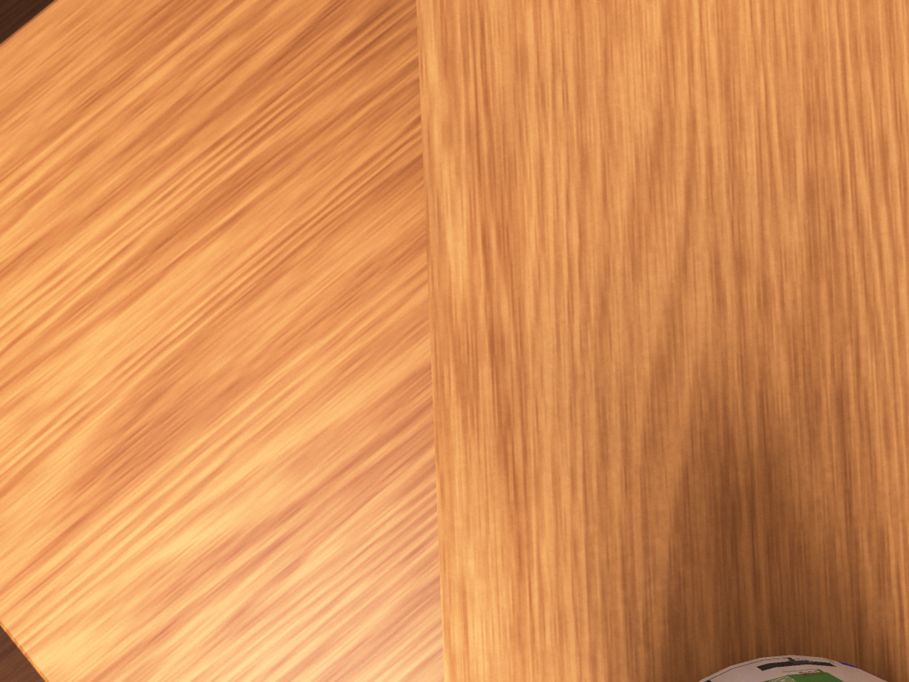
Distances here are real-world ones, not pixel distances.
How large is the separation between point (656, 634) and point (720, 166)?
9.9 cm

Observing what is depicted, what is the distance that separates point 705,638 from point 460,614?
0.167 ft

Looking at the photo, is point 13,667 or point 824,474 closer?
point 824,474

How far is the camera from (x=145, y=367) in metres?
1.024

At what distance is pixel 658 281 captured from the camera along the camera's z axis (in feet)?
1.348

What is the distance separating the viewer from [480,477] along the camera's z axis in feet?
1.339

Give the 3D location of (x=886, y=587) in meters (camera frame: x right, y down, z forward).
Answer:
(0.090, 0.051, 0.407)

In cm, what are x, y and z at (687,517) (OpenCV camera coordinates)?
(4.8, 3.7, 40.8)

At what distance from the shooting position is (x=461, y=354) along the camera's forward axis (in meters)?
0.410

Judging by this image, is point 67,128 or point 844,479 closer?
point 844,479

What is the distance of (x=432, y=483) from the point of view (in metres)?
1.020

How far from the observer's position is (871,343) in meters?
0.410

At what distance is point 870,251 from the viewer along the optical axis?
41.1 centimetres

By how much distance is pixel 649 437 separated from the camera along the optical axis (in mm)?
409

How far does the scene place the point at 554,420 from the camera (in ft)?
1.342

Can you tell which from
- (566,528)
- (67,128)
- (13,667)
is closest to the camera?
(566,528)

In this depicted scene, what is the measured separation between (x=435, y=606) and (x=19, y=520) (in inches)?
8.69

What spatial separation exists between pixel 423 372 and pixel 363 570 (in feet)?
0.351

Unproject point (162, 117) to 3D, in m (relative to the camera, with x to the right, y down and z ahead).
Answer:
(-0.154, -0.118, 1.032)

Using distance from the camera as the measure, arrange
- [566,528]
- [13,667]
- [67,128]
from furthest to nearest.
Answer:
[13,667], [67,128], [566,528]

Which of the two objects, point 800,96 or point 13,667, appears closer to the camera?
point 800,96

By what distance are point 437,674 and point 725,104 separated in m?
0.643

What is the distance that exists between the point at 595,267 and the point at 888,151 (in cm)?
6.6
